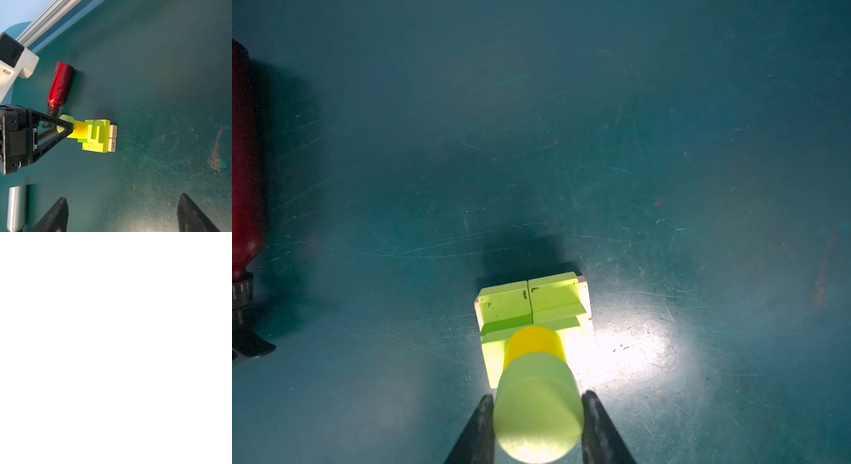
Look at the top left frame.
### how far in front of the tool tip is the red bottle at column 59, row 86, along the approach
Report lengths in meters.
0.346 m or so.

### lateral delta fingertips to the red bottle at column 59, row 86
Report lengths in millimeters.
My estimate is 155 mm to the left.

